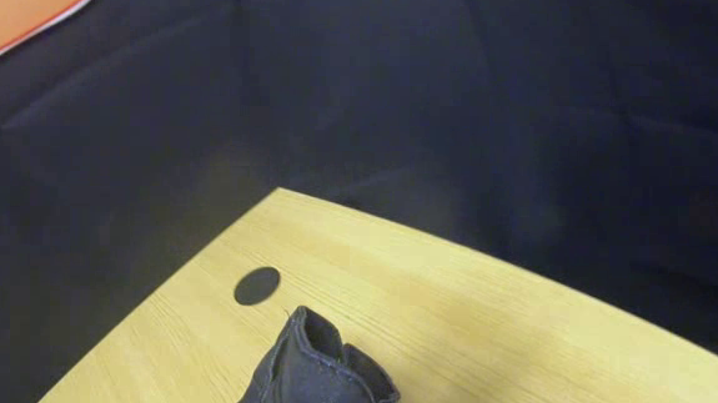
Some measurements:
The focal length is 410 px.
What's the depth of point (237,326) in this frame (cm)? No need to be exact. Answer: 33
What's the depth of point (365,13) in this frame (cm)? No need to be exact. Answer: 47
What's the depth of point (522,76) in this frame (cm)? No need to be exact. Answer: 50
